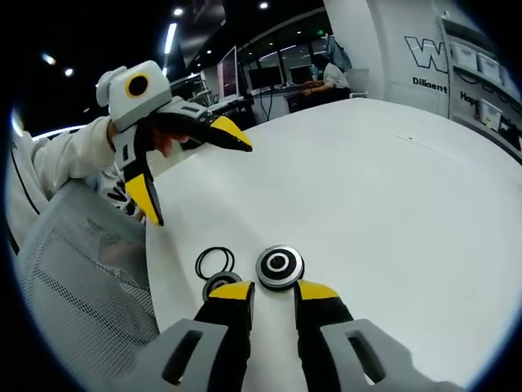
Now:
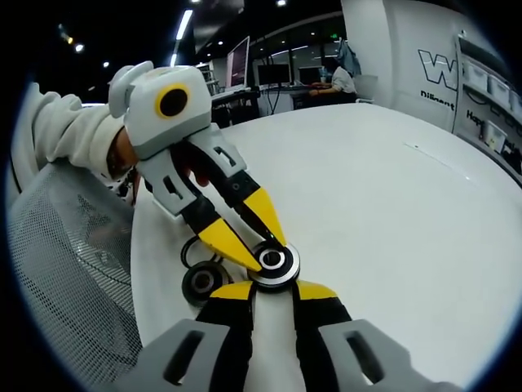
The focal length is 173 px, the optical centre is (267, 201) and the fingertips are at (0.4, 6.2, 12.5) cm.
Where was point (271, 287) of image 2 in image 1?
[274, 287]
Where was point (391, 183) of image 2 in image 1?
[386, 179]
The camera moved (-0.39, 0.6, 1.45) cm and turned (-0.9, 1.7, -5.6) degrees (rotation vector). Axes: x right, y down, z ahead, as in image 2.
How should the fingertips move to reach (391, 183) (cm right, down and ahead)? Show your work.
Same point in image 1: (386, 179)
Lens distortion: too large to triangulate
Depth: about 20.7 cm
Right of the camera: about 18.1 cm
Down from the camera: about -2.6 cm
From the fingertips = (right, down, depth) - fingertips = (18.1, -2.6, 20.7) - (0.4, 6.2, 12.5) = (17.7, -8.8, 8.2) cm
Would closing now pinch that exact spot? no
